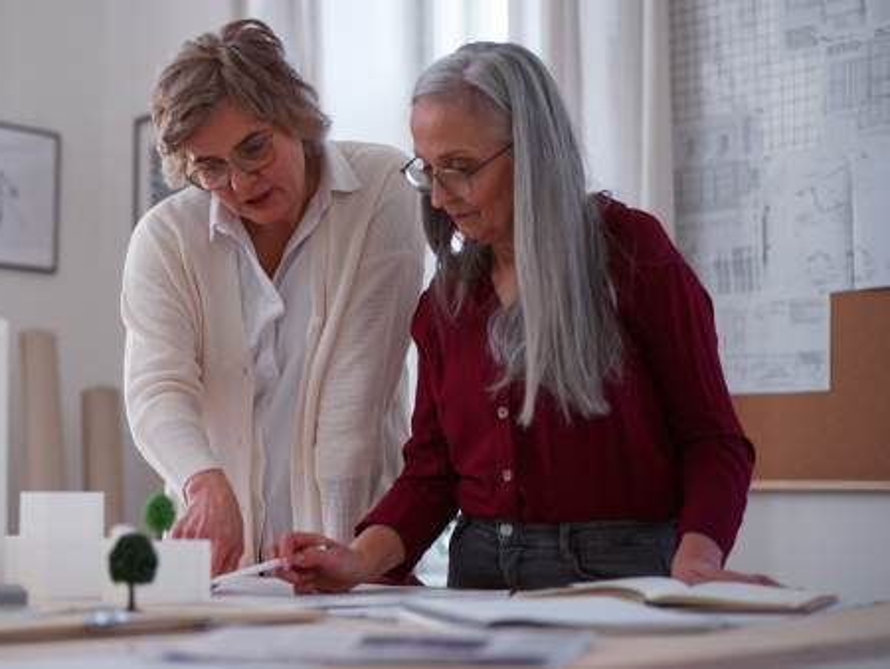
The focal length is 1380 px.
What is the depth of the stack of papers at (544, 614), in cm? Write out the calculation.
Endpoints: (403, 610), (717, 618)
Physical span ~ 26.5 cm
Span in the image = sqrt((717 - 403)**2 + (618 - 610)**2) = 314 px
Depth = focal length * physical span / span in the image = 1380 * 26.5 / 314 = 116.5 cm
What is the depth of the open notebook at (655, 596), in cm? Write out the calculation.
Endpoints: (521, 592), (818, 608)
Physical span ~ 28.1 cm
Span in the image = sqrt((818 - 521)**2 + (608 - 592)**2) = 297 px
Depth = focal length * physical span / span in the image = 1380 * 28.1 / 297 = 130.6 cm
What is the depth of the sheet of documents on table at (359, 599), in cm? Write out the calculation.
Endpoints: (229, 582), (506, 597)
Physical span ~ 32.4 cm
Span in the image = sqrt((506 - 229)**2 + (597 - 582)**2) = 277 px
Depth = focal length * physical span / span in the image = 1380 * 32.4 / 277 = 161.4 cm
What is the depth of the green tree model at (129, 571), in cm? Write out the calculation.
Endpoints: (132, 530), (132, 611)
Physical span ~ 7.1 cm
Span in the image = 611 - 530 = 81 px
Depth = focal length * physical span / span in the image = 1380 * 7.1 / 81 = 121.0 cm
